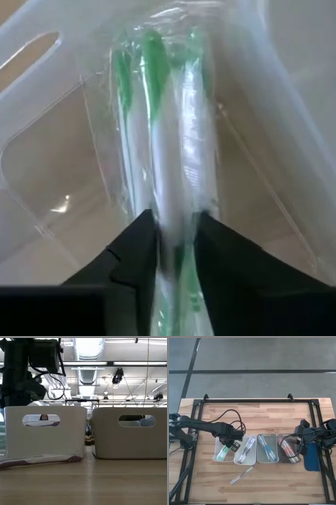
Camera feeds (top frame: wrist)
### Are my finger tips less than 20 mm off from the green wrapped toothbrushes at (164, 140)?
no

